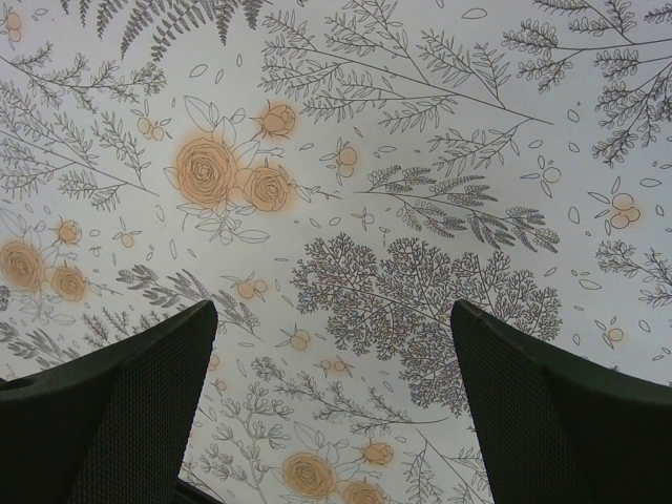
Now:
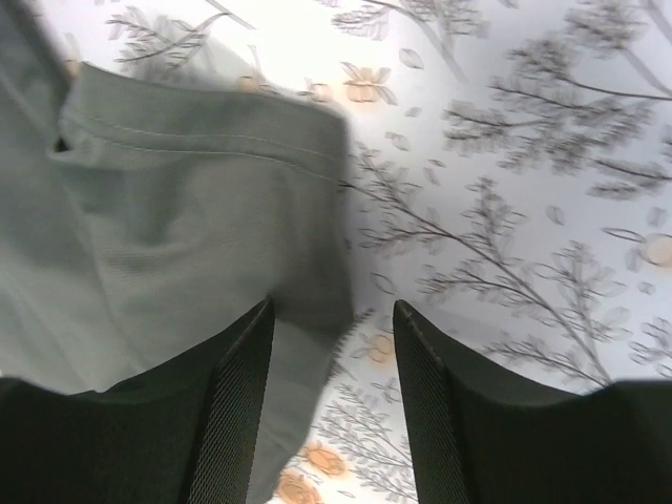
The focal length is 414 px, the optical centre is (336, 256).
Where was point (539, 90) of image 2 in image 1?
out of view
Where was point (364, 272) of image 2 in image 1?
out of view
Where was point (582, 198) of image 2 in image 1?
out of view
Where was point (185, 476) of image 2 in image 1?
on the gripper
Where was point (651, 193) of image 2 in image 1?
out of view
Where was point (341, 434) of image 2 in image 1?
[281, 74]
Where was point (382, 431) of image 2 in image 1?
[308, 41]
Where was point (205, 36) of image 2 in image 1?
out of view
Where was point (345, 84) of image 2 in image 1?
out of view
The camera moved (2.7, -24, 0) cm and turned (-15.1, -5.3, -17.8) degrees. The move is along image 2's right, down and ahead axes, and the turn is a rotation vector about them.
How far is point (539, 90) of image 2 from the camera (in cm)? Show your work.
Match in image 1: out of view, so can't triangulate
Depth ≈ 10.8 cm
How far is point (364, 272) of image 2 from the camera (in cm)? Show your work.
Match in image 1: out of view, so can't triangulate
Depth ≈ 15.2 cm
